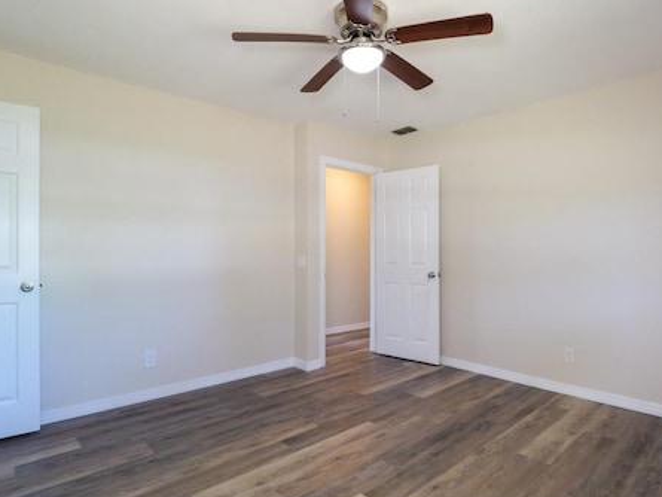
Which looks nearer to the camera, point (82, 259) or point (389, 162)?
point (82, 259)

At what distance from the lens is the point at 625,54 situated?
2626mm

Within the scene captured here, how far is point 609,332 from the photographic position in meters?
3.10

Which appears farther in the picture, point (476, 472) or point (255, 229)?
point (255, 229)

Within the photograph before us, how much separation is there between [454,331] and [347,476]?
230 centimetres

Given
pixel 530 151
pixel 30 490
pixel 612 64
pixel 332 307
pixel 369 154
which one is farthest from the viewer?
pixel 332 307

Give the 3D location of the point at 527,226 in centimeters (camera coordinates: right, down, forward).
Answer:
(173, -19, 359)

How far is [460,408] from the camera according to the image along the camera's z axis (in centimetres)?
304

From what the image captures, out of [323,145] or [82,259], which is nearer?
[82,259]

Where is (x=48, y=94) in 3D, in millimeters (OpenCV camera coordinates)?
(-1926, -1051, 2965)

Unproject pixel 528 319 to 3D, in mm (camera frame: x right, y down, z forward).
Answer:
(1734, 619, 3561)

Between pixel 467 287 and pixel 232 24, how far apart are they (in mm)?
2978

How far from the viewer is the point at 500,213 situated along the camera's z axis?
12.4 feet

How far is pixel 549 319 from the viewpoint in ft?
11.3

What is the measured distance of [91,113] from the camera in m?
3.12

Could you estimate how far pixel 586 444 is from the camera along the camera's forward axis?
2.45m

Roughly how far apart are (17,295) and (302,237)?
2262mm

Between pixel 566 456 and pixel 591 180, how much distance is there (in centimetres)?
207

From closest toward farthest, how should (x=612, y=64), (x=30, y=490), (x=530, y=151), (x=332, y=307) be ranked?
(x=30, y=490), (x=612, y=64), (x=530, y=151), (x=332, y=307)

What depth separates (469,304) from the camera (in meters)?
4.00

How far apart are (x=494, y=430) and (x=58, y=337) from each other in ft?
9.89

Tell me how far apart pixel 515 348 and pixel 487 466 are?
1.66 m

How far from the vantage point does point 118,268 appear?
3.21m
